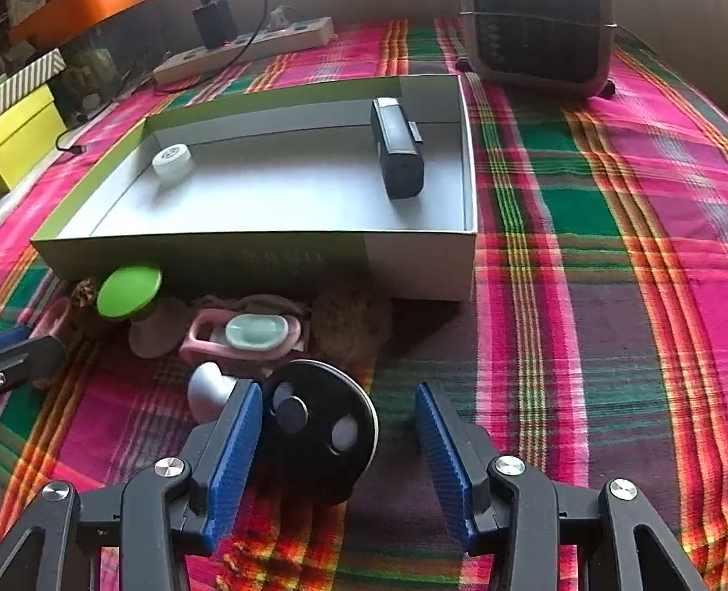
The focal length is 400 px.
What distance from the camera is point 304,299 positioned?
0.164 m

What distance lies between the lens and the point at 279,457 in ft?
0.352

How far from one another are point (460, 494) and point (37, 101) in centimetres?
64.1

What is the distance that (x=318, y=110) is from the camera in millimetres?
245

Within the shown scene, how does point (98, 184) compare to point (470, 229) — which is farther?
point (98, 184)

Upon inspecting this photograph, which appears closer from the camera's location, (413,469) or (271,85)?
(413,469)

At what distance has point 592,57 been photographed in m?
0.215

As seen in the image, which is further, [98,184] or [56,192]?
[56,192]

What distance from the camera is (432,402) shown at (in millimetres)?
106

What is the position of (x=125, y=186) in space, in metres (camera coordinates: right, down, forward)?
(-0.177, -0.082, 0.252)

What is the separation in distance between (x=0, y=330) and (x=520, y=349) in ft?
1.015

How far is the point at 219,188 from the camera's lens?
23.0 centimetres

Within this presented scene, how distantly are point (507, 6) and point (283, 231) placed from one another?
0.241 metres

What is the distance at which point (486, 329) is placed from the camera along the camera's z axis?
0.475ft

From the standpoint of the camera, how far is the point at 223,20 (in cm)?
41.8

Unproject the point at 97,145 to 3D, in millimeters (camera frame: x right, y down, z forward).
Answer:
(-296, -169, 352)

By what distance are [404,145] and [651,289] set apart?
5.19 inches
